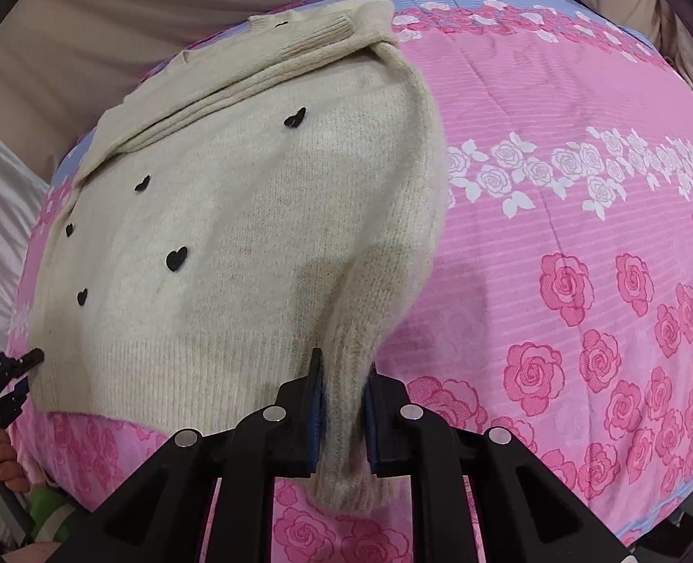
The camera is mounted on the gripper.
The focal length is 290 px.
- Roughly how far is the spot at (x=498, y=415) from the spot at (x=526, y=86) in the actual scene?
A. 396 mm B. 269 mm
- B. 269 mm
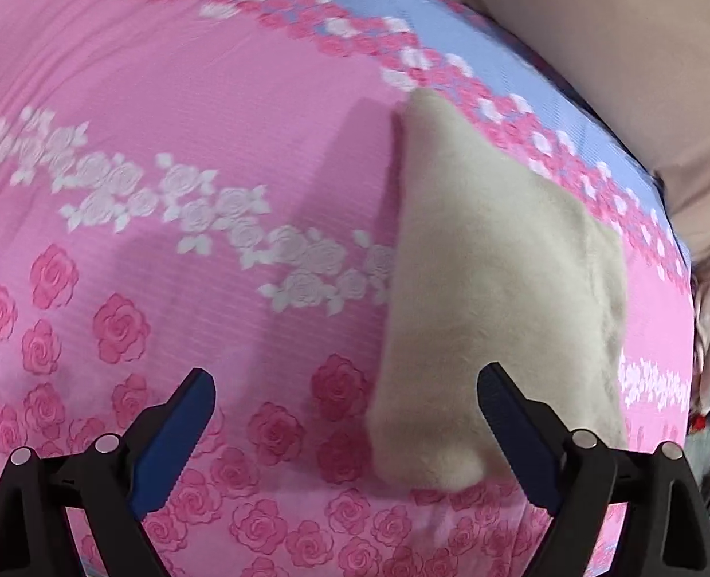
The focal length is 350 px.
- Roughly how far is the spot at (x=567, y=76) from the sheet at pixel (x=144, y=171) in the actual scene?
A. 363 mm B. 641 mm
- B. 641 mm
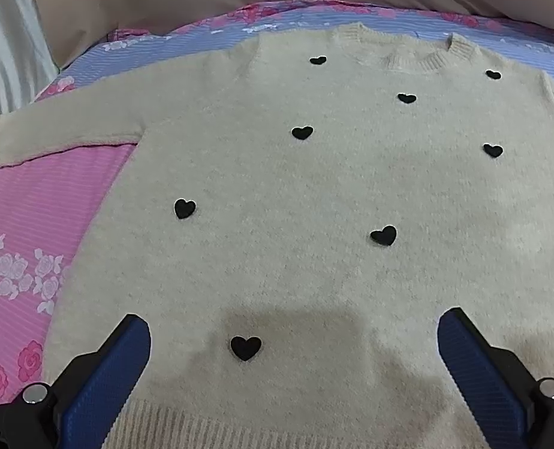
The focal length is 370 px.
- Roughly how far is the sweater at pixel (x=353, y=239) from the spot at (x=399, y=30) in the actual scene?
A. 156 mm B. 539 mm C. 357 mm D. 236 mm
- C. 357 mm
